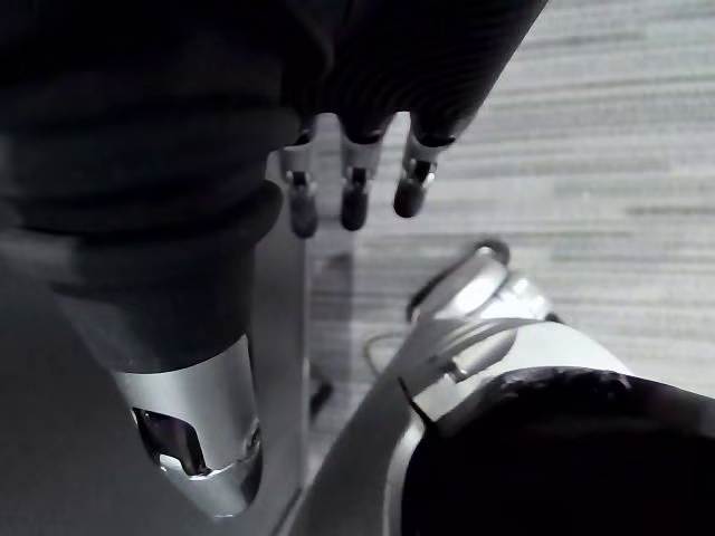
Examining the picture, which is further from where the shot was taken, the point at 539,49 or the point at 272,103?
the point at 539,49

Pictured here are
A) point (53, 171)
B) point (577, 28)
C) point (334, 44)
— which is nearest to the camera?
point (53, 171)

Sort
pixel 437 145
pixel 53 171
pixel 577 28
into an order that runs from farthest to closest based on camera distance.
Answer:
pixel 577 28
pixel 437 145
pixel 53 171

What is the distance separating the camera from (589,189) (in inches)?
20.25

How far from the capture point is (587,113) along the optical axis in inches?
20.36

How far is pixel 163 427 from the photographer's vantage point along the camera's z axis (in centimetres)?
7.0

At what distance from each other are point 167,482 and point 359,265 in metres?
0.46

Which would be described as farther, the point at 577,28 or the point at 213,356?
the point at 577,28

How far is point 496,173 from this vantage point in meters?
0.55

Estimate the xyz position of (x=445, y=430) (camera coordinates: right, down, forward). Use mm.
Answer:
(40, 64, 143)

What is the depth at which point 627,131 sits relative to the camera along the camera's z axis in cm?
50.2

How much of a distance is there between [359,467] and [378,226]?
497 mm

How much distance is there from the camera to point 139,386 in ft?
0.22

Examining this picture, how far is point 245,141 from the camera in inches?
2.31

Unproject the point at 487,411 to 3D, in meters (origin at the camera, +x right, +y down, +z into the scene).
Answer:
(0.059, 0.057, 0.144)

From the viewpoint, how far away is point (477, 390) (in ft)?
0.51

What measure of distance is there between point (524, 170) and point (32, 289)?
59.9 cm

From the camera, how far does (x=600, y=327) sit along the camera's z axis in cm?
51.4

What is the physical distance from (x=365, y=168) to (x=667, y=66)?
24.85 inches

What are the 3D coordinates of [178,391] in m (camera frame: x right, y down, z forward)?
(-0.035, 0.023, 0.068)

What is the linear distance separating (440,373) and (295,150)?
4.94 inches

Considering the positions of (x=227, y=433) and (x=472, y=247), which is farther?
(x=472, y=247)

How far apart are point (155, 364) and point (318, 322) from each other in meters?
0.57
